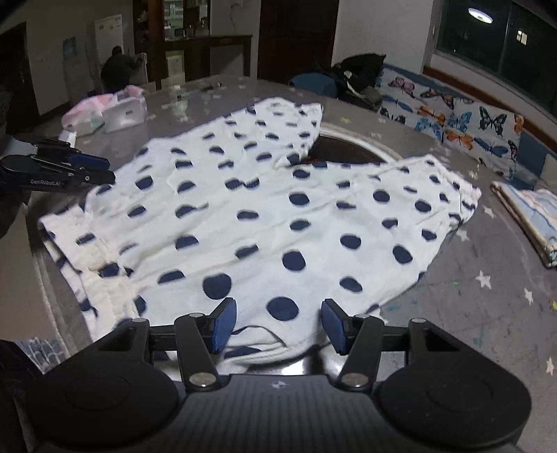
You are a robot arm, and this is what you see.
Input: hey which is further back, the spot at column 323, row 74 or the spot at column 158, row 221
Output: The farther one is the spot at column 323, row 74.
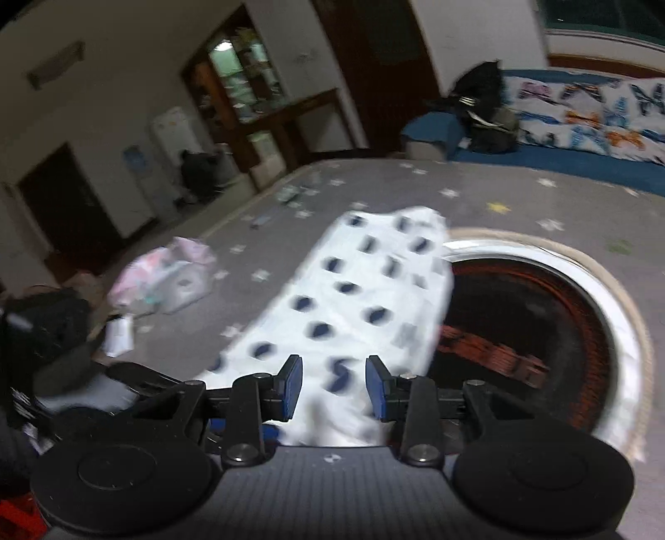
Input: hey which is further back, the spot at column 526, row 117 or the spot at column 130, row 236
Output: The farther one is the spot at column 130, row 236.
